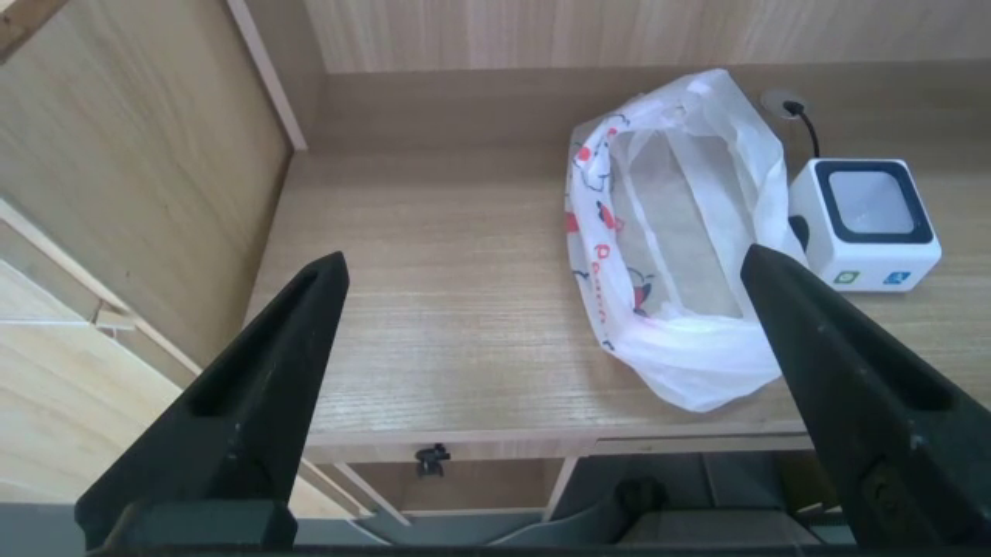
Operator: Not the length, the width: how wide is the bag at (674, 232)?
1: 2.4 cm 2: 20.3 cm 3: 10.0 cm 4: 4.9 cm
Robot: 2: 20.3 cm
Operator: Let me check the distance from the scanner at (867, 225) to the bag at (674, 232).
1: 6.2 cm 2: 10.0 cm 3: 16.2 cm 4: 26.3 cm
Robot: 3: 16.2 cm
